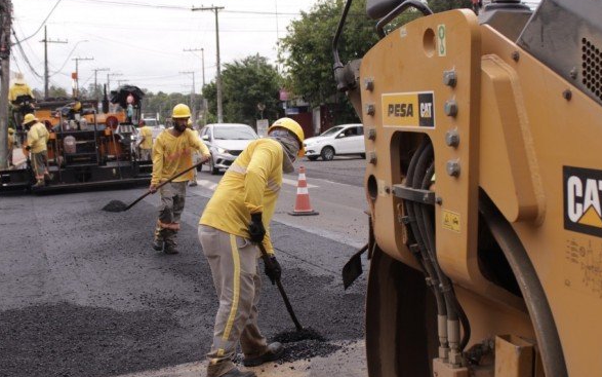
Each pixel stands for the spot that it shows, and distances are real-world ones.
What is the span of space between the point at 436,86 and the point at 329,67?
36.4m

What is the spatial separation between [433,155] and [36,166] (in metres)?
17.0

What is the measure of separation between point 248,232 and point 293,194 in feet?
37.7

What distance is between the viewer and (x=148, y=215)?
44.8ft

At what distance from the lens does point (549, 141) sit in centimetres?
204

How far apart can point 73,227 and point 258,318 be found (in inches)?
270

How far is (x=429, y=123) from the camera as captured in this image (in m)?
2.53

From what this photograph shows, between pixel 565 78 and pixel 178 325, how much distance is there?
5.11m

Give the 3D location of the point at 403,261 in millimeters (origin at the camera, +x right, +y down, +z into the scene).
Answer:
(372, 264, 2970)

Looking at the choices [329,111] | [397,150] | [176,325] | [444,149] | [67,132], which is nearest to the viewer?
[444,149]

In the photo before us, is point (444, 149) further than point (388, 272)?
No

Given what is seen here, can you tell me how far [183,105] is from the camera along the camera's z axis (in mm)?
10558

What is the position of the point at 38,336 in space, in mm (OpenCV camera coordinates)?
(-2087, 1174, 6420)

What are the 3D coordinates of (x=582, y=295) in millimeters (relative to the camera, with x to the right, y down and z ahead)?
(665, 253, 1951)

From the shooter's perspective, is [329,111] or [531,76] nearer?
[531,76]

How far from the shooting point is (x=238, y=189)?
534cm

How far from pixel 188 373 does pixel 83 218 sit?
29.1 feet

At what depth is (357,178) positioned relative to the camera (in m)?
21.2

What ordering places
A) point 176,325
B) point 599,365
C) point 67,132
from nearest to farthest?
point 599,365, point 176,325, point 67,132

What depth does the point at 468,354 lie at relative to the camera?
268 centimetres

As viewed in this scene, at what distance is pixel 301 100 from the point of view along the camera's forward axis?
172ft

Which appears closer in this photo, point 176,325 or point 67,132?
point 176,325

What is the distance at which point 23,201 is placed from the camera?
17.2 m
